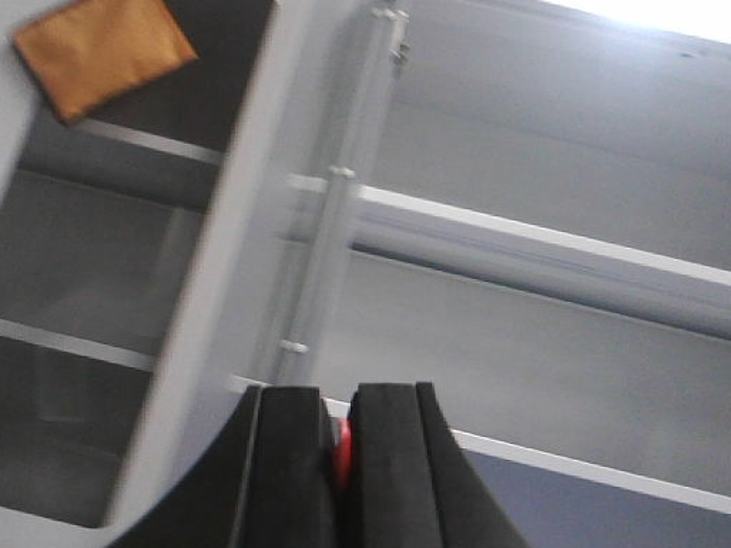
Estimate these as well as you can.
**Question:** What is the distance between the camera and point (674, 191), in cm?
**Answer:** Roughly 128cm.

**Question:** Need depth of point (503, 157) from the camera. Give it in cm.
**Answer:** 127cm or so.

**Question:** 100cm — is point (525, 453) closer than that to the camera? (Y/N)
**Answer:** Y.

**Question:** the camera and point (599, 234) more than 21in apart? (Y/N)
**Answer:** Y.

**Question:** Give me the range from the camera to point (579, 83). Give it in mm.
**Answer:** It's about 916mm away.

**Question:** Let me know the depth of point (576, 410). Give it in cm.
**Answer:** Looks like 123cm.

